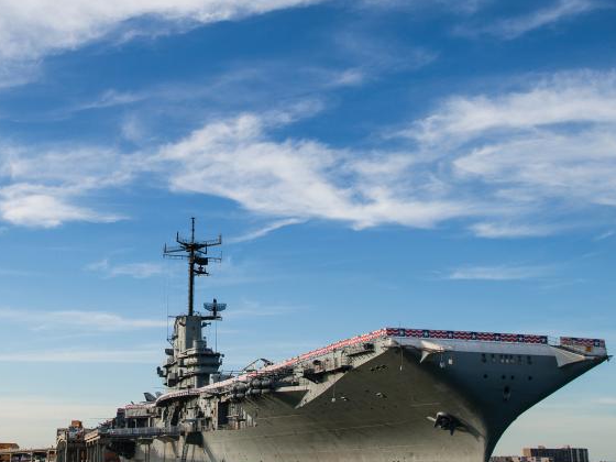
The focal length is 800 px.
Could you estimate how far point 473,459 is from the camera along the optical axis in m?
31.9

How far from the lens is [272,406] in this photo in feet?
125

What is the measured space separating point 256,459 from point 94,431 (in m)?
25.2

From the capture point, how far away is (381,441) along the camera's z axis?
3391 cm

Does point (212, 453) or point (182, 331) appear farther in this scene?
point (182, 331)

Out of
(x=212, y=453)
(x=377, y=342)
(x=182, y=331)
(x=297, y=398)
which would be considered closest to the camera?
(x=377, y=342)

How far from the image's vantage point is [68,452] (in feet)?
214

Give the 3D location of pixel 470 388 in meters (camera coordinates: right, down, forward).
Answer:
(5.52, 5.56, 29.98)

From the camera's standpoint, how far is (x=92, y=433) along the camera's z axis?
62.7 metres

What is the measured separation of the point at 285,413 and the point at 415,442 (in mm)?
6730

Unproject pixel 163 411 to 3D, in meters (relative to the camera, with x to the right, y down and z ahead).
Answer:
(-10.34, 12.97, 56.96)

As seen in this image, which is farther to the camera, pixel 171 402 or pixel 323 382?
pixel 171 402

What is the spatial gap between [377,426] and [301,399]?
3559mm

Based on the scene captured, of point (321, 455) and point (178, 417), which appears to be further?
point (178, 417)

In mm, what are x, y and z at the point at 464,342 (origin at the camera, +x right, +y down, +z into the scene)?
(5499, 4066, 30742)

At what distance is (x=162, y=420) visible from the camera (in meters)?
57.0

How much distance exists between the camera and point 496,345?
31272 mm

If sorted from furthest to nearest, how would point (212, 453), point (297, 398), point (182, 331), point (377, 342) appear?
point (182, 331), point (212, 453), point (297, 398), point (377, 342)

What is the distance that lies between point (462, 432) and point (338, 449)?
6.53m

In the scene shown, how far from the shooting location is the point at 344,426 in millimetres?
34705

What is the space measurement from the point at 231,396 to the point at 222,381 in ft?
25.2

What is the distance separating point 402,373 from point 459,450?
14.2 ft

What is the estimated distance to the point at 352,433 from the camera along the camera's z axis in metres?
34.7
